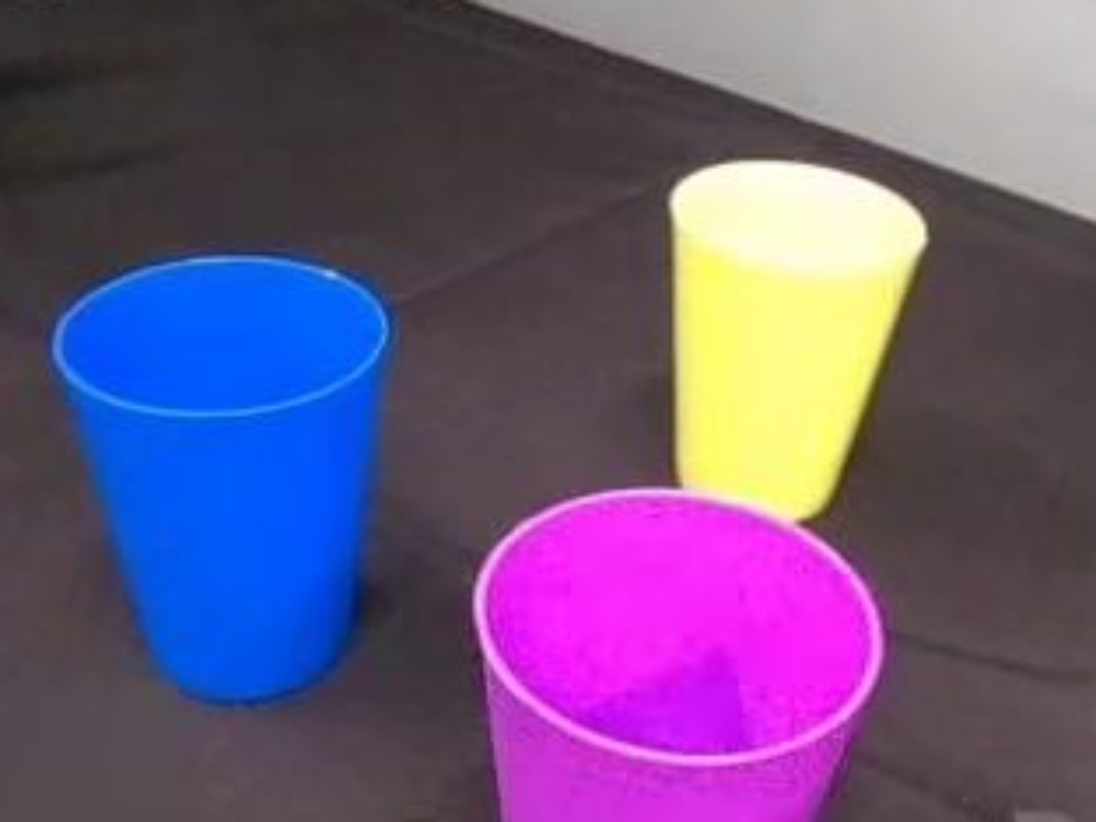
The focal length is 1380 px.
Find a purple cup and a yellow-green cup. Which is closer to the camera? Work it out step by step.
Purple cup: at (684, 652), depth: about 25.6 cm
Yellow-green cup: at (747, 379), depth: about 34.2 cm
Compare the depths: 25.6 < 34.2
Closer: purple cup
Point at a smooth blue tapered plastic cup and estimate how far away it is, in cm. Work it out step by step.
Location: (218, 372)
Edge pixels: (196, 259), (327, 669)
Size in the image = sqrt((327 - 196)^2 + (669 - 259)^2) = 430 px
Physical size: about 9.4 cm
Distance = focal length * physical size / size in the image = 1380 * 9.4 / 430 = 30.2 cm
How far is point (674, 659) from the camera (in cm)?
25.7
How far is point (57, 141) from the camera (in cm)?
53.7
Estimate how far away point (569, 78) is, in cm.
64.5
